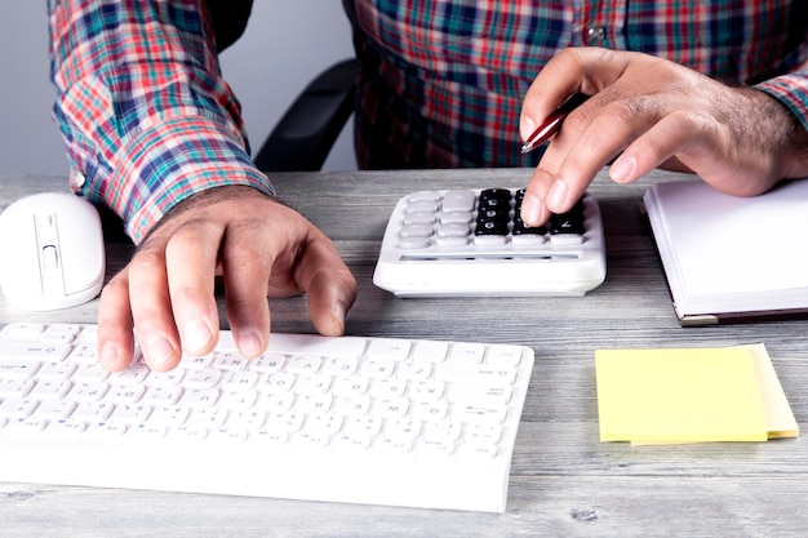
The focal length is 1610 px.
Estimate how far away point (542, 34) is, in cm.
108.0
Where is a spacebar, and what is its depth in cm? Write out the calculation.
Position in the image: (303, 345)
Opposite edges: (220, 341), (364, 347)
Span in pixels = √((364 − 220)² + (347 − 341)²) = 144 px
Actual span ≈ 6.9 cm
Depth = focal length × actual span / span in pixels = 1610 × 6.9 / 144 = 77.1 cm
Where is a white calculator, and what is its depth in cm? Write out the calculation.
Position in the image: (489, 248)
Opposite edges: (383, 245), (603, 250)
Span in pixels = √((603 − 383)² + (250 − 245)²) = 220 px
Actual span ≈ 11.2 cm
Depth = focal length × actual span / span in pixels = 1610 × 11.2 / 220 = 82.0 cm
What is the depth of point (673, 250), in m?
0.814
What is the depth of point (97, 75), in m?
0.984
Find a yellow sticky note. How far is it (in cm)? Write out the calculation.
Position in the image: (679, 395)
Opposite edges: (598, 392), (762, 399)
Span in pixels = √((762 − 598)² + (399 − 392)²) = 164 px
Actual span ≈ 7.4 cm
Depth = focal length × actual span / span in pixels = 1610 × 7.4 / 164 = 72.6 cm
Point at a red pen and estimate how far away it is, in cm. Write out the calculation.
Position in the image: (553, 123)
Opposite edges: (523, 152), (584, 94)
Span in pixels = √((584 − 523)² + (152 − 94)²) = 84 px
Actual span ≈ 4.4 cm
Depth = focal length × actual span / span in pixels = 1610 × 4.4 / 84 = 84.3 cm
